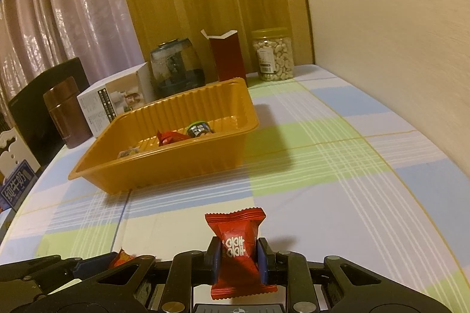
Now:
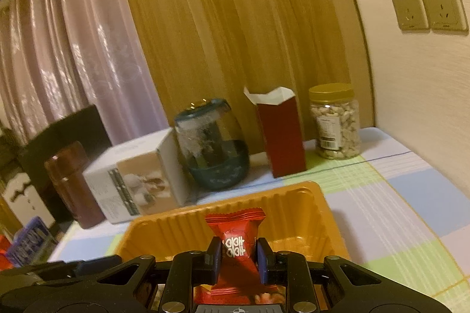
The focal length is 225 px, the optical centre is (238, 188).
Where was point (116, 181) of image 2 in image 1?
[103, 98]
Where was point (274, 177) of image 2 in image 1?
hidden
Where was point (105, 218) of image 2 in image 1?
[91, 135]
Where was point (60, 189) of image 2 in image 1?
[55, 114]
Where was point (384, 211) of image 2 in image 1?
[299, 103]
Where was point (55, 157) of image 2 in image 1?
[52, 89]
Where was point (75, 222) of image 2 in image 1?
[63, 146]
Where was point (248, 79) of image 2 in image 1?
[208, 26]
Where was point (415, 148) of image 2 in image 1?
[341, 75]
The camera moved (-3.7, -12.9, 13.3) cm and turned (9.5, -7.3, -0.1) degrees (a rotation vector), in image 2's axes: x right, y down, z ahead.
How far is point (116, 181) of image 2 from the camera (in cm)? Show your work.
Match in image 1: (103, 98)
Lens distortion: too large to triangulate
Depth ≈ 38.5 cm
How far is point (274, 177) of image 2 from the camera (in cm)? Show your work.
Match in image 1: hidden, so can't triangulate
Depth ≈ 42.3 cm
